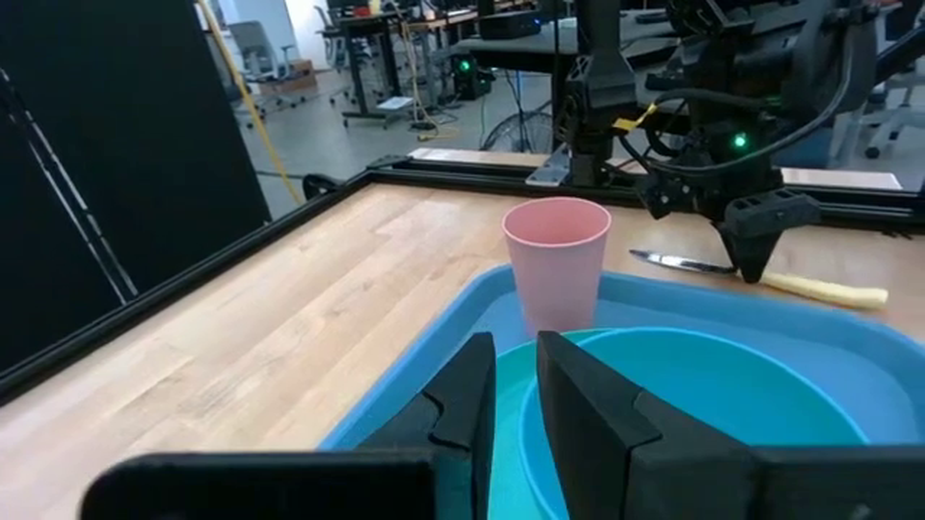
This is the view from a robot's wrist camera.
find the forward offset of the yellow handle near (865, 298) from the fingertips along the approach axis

26.2cm

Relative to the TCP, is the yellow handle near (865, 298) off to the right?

yes

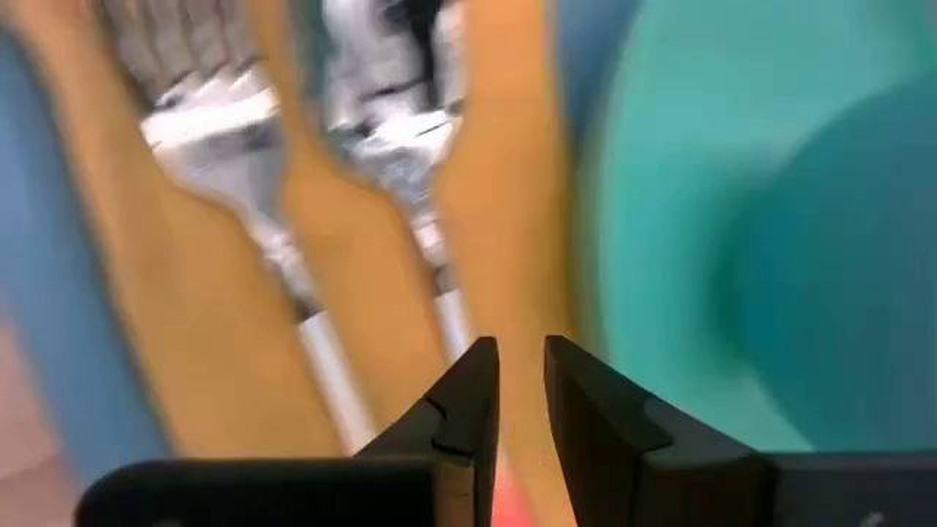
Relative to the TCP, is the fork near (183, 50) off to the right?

no

